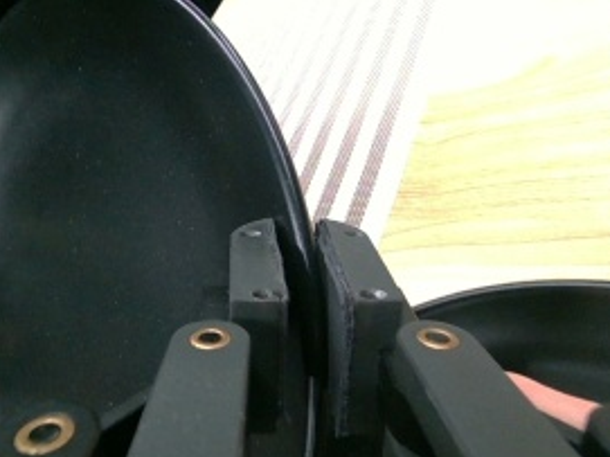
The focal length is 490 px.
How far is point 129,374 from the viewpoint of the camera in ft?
0.56

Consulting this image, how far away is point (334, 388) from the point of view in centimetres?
8.4

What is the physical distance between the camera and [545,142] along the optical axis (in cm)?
22.6

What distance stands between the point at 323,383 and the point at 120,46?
128 mm

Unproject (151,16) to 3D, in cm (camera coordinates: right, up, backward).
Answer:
(-4.3, 5.9, -13.3)

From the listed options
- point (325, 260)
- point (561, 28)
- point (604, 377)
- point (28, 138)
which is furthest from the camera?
point (561, 28)

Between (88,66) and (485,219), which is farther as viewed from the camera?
(485,219)

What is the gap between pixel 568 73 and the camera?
0.790 feet

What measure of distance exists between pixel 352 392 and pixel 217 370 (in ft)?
0.09

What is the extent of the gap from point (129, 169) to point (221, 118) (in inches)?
2.57

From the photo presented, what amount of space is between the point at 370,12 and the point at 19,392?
1.103 feet

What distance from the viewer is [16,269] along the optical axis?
8.02 inches

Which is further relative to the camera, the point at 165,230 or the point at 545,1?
the point at 545,1

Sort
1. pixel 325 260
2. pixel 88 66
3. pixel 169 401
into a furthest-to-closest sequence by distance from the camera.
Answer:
pixel 88 66
pixel 325 260
pixel 169 401

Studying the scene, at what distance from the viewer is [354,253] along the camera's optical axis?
3.54 inches

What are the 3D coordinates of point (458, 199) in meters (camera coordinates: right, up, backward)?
(0.070, 0.014, -0.234)

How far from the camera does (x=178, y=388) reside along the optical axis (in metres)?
0.06

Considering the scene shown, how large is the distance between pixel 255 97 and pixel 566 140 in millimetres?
173

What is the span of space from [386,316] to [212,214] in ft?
0.24

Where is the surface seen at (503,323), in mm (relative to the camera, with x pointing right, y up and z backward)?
(62, -30, -161)

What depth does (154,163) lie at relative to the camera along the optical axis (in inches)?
6.34

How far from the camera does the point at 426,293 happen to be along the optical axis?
21.6cm

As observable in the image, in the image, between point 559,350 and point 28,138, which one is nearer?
point 559,350
